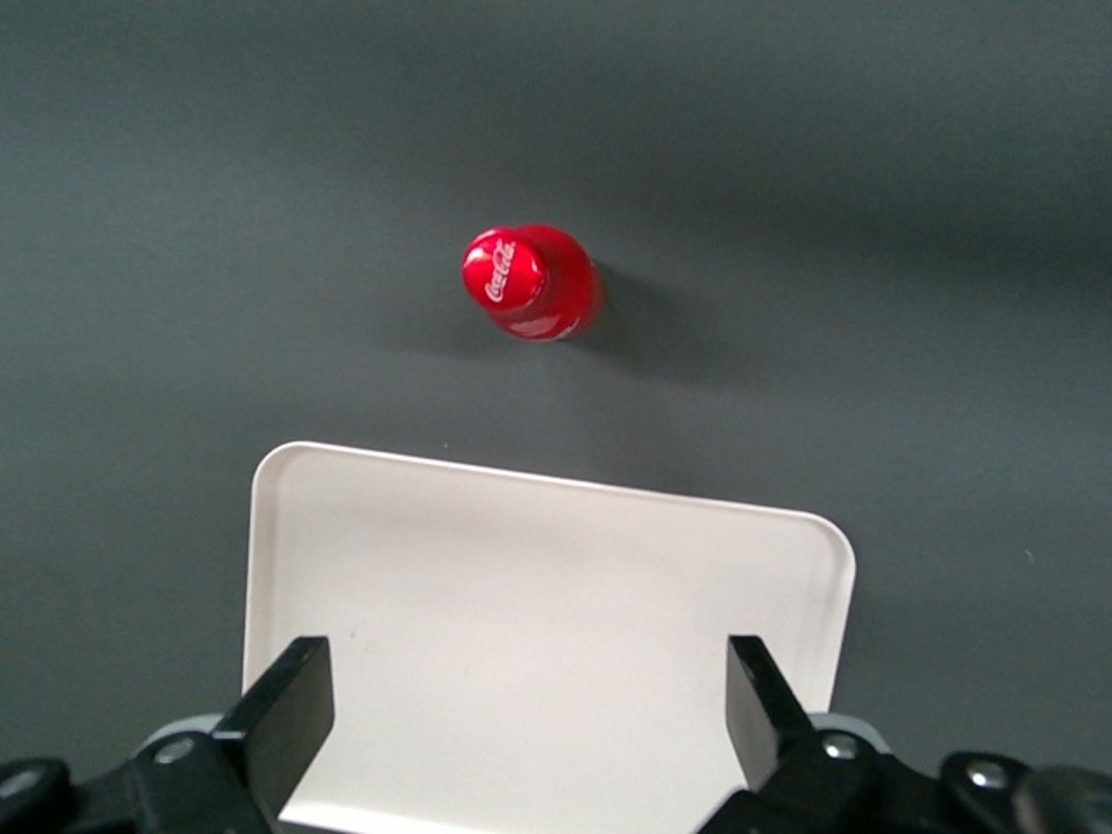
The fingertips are twenty-seven centimetres off the table.
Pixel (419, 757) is zero centimetres above the table.
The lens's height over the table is forty-one centimetres.
